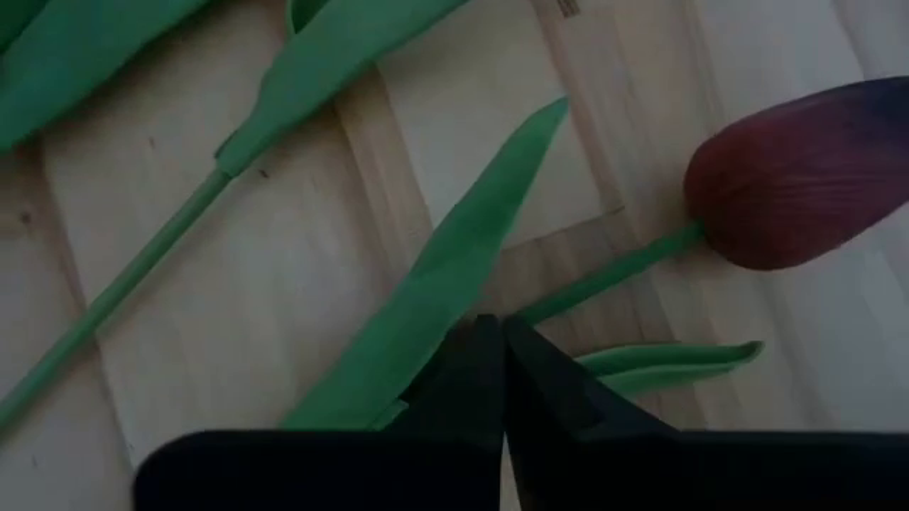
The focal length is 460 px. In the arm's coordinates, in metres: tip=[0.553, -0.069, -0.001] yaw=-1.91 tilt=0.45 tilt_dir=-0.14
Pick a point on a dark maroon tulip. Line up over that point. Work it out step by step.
Dark maroon tulip: pixel (796, 171)
Spot straight below the gripper: (503, 336)
Error right in the image ~ 0.052 m
Error up in the image ~ 0.032 m
Image right, in the arm's axes = (cos(yaw), sin(yaw)) = (cos(-1.91), sin(-1.91)) = (-0.333, -0.943)
Image up, in the arm's axes = (-sin(yaw), cos(yaw)) = (0.943, -0.333)
Move = error right * image right + error up * image up = 0.052 * (-0.333, -0.943) + 0.032 * (0.943, -0.333) = (0.013, -0.060) m
Target = tip + move = (0.553, -0.069) + (0.013, -0.060) = (0.566, -0.129) m
Distance to move = sqrt(0.013**2 + (-0.060)**2) = 0.061 m
Already lined up (within 0.02 m)? 0.061 >= 0.02, so no
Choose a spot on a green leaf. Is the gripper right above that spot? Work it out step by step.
Green leaf: pixel (428, 304)
Spot straight below the gripper: (503, 336)
Error right in the image ~ -0.018 m
Error up in the image ~ 0.008 m
Image right, in the arm's axes = (cos(yaw), sin(yaw)) = (cos(-1.91), sin(-1.91)) = (-0.333, -0.943)
Image up, in the arm's axes = (-sin(yaw), cos(yaw)) = (0.943, -0.333)
Move = error right * image right + error up * image up = -0.018 * (-0.333, -0.943) + 0.008 * (0.943, -0.333) = (0.014, 0.014) m
Target = tip + move = (0.553, -0.069) + (0.014, 0.014) = (0.567, -0.055) m
Distance to move = sqrt(0.014**2 + 0.014**2) = 0.01980 m
Lined up (within 0.02 m)? 0.01980 < 0.02, so yes
